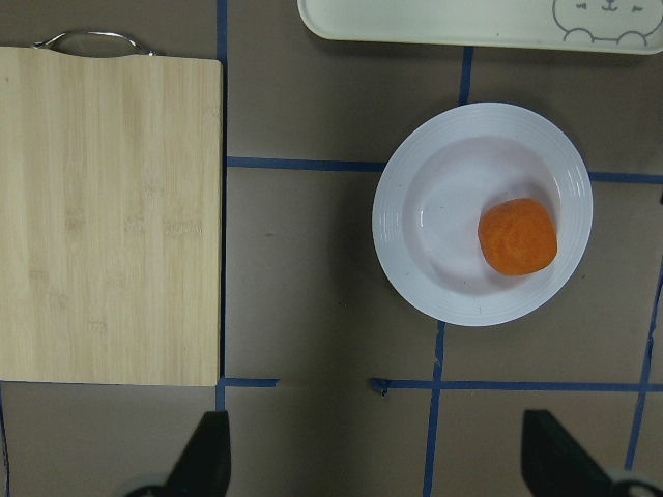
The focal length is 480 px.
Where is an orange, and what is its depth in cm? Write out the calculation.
Pixel: (516, 230)
Edges: (506, 202), (529, 272)
Apparent size = sqrt((529 - 506)^2 + (272 - 202)^2) = 74 px
Physical size: about 7.1 cm
Distance = focal length * physical size / apparent size = 480 * 7.1 / 74 = 46.1 cm
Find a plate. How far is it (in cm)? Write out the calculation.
Pixel: (480, 155)
Edges: (401, 295), (563, 134)
Apparent size = sqrt((563 - 401)^2 + (295 - 134)^2) = 228 px
Physical size: about 22.2 cm
Distance = focal length * physical size / apparent size = 480 * 22.2 / 228 = 46.7 cm
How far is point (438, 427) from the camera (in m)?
0.550
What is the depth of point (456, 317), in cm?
49.7
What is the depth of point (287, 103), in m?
0.476
